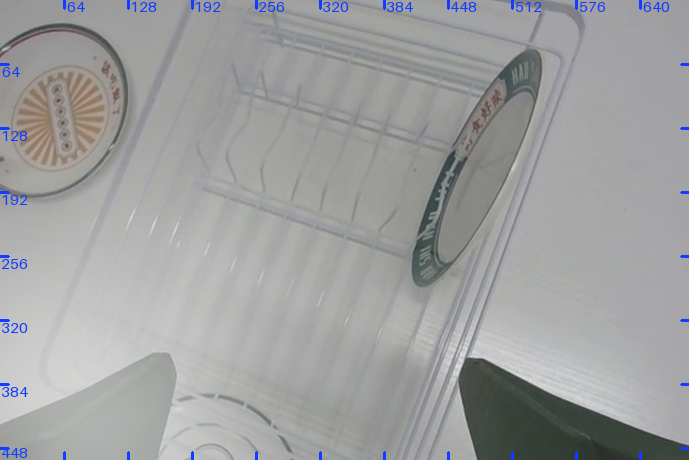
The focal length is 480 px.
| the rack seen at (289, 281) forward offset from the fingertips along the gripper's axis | 237mm |
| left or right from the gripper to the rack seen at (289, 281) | left |
